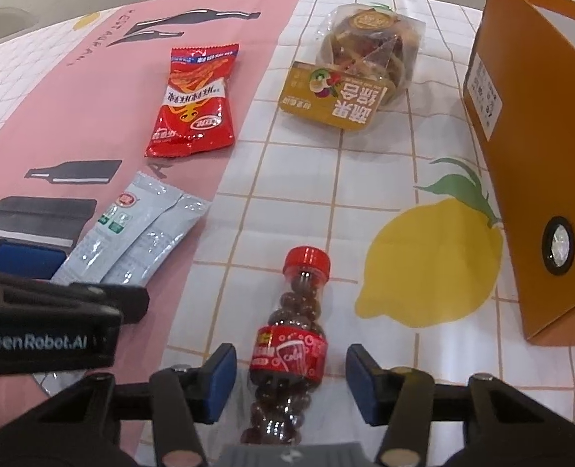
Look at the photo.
Is the point at column 462, row 18 or is the red cap at column 307, row 262 the farther one from the camera?
The point at column 462, row 18.
Is the point at column 266, row 50 or is the lemon-print grid cloth at column 437, row 253 the farther one from the camera?
The point at column 266, row 50.
Is the point at column 470, row 221 or is the point at column 322, row 338 the farther one from the camera?
The point at column 470, row 221.
Is the point at column 259, row 17 or is the point at column 444, row 435 the farther one from the camera?
The point at column 259, row 17.
How far back from the lens is the point at column 463, row 44?
32.9 centimeters.
I want to know how far the lemon-print grid cloth at column 437, row 253 is from the red cap at column 307, row 262.
8.0 centimeters.
Judging from the image, how far is the point at column 322, row 338 from the point at column 444, row 435?
7.2 centimeters.
